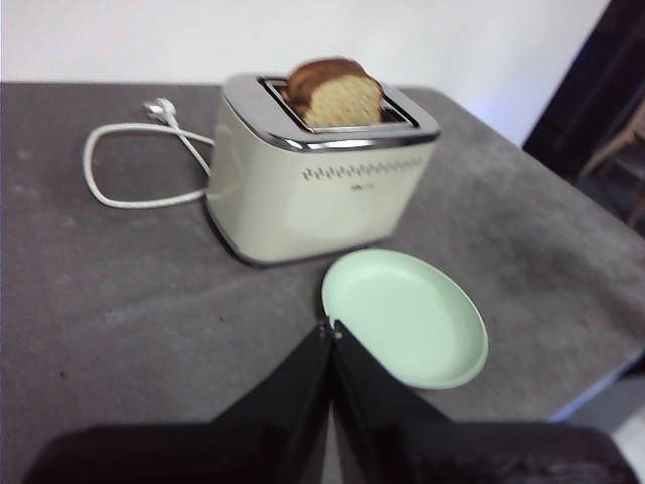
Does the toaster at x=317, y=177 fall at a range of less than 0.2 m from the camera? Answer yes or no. No
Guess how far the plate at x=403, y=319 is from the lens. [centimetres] 54.0 cm
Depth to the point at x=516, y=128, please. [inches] 64.0 in
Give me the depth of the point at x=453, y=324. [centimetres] 55.7 cm
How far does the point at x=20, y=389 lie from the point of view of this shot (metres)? 0.371 m
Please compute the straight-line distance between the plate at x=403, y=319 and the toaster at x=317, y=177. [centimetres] 20.0 cm
